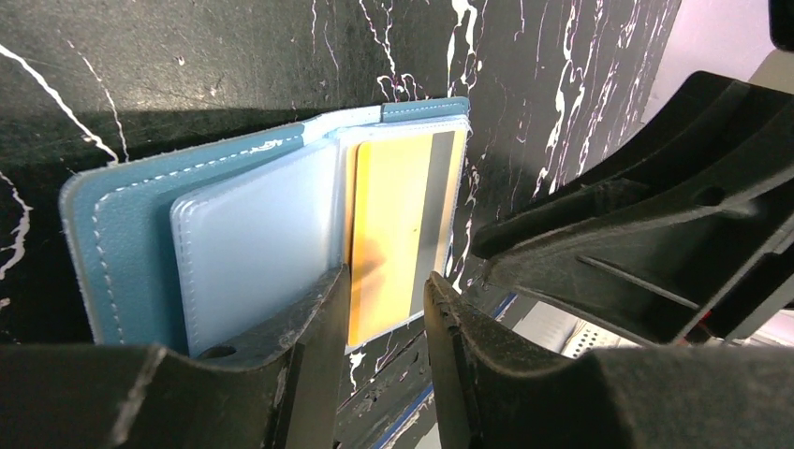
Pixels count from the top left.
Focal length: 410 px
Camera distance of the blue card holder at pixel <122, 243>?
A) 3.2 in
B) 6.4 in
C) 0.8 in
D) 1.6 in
A
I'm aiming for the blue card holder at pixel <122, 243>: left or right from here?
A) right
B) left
B
